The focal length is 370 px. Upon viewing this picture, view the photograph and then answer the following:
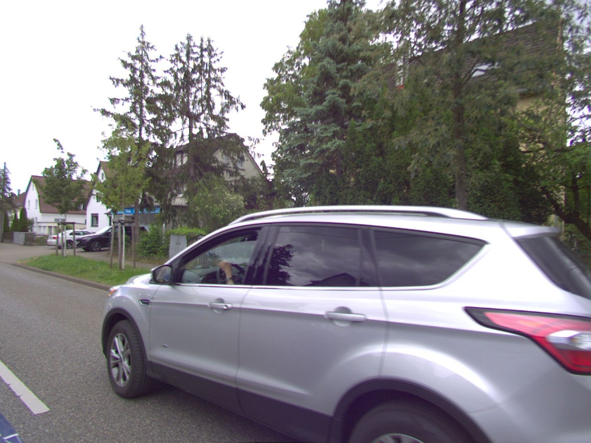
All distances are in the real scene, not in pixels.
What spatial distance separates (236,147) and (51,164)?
10.5 metres

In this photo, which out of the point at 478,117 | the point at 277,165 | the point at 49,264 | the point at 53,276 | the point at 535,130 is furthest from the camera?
the point at 277,165

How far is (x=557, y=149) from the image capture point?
23.5ft

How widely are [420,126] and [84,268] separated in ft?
38.8

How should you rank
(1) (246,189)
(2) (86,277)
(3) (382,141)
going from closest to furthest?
(3) (382,141) → (2) (86,277) → (1) (246,189)

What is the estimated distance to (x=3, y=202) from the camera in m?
36.8

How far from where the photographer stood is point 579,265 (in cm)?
159

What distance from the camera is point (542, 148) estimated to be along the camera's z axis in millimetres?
7556

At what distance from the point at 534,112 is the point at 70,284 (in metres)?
12.0

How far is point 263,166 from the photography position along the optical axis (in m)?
29.6

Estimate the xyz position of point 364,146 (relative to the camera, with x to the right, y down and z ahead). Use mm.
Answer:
(1732, -1841, 9461)

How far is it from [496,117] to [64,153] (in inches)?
681

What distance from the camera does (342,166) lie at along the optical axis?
1165 cm

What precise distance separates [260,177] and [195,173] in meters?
6.07

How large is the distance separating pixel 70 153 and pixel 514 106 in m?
17.5

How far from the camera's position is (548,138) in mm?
7145

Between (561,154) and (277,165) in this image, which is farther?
(277,165)

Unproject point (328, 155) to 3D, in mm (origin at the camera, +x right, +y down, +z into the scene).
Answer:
(1057, -2104, 12089)

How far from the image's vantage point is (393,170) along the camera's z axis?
934cm

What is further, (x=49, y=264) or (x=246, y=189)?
(x=246, y=189)

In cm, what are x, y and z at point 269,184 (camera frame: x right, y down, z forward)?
(-213, -297, 3007)

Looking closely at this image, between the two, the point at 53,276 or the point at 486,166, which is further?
the point at 53,276

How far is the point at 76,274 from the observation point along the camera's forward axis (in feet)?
38.8
